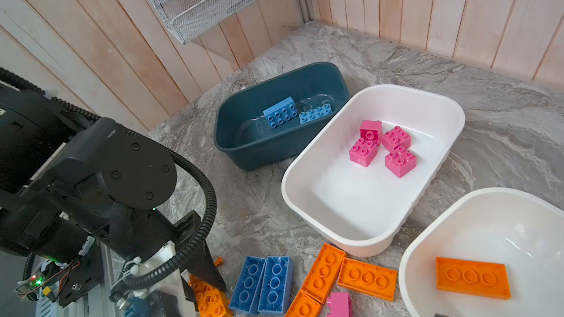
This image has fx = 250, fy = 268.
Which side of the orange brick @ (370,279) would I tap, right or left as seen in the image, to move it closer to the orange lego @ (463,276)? Left
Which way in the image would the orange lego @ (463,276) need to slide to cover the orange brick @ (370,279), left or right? Left
